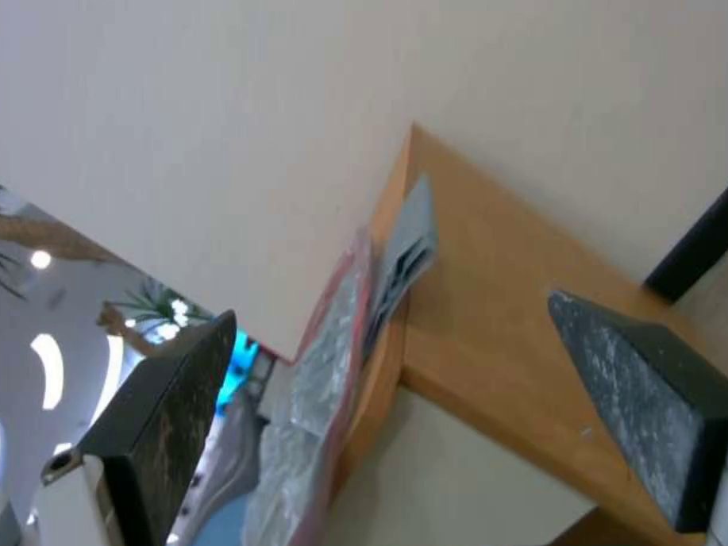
Range to the garbage bag at (323, 397) (cm)? No need to be exact. Leave out the unit.
25
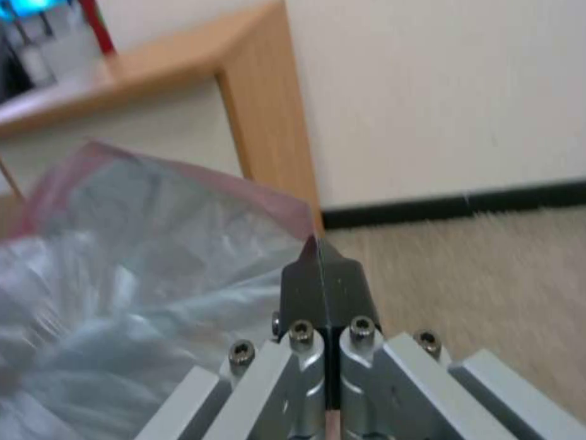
Range to the white wall at (464, 89) (cm)? No need to be exact. Leave out the unit.
62
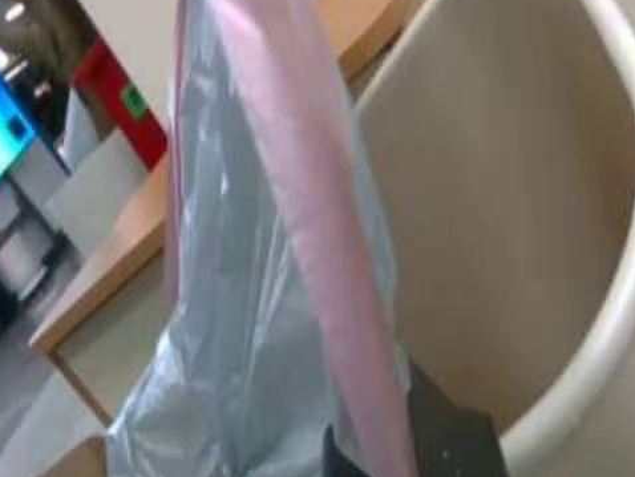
Range to the surface at (137, 271) (cm)? No need to be exact. Leave out the unit.
51
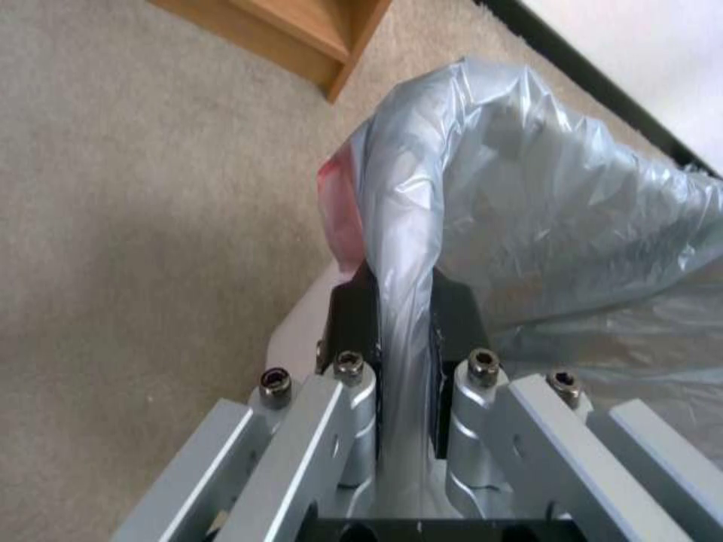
Range to the surface at (187, 271) (cm)? No need to be exact. Leave out the unit.
36
